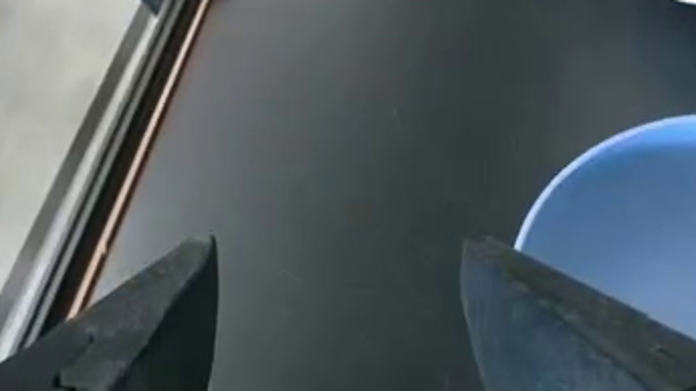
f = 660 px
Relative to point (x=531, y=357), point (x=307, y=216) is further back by 0.325 metres.
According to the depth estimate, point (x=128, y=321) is 0.073 metres from the camera.
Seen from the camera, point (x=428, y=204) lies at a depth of 0.384 metres.
